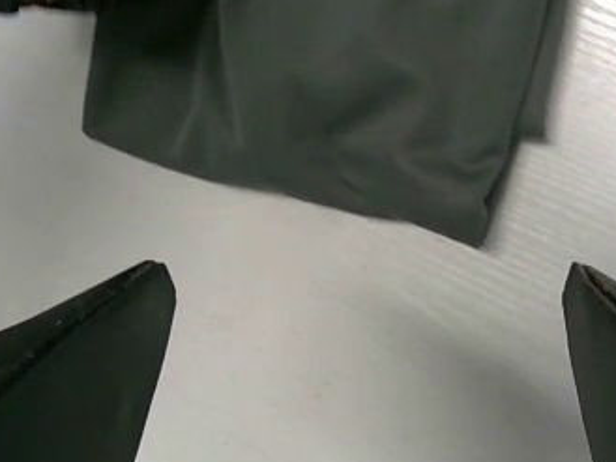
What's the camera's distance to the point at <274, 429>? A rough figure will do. 34 cm
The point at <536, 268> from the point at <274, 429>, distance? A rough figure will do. 14 cm
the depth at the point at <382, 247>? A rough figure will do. 30 cm
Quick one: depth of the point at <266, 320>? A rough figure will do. 34 cm
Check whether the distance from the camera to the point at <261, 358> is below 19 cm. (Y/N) N
